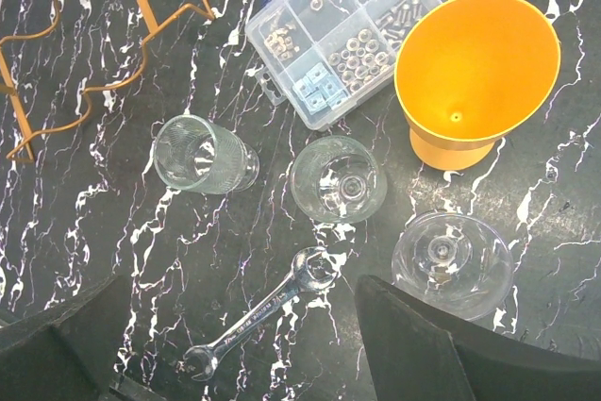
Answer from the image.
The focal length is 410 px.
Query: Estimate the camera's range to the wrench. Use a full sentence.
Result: The distance from the camera to the wrench comes out to 18.1 in.
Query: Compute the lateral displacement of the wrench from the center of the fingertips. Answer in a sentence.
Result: For the fingers to line up with the wrench, the hand should shift 0.8 in right.
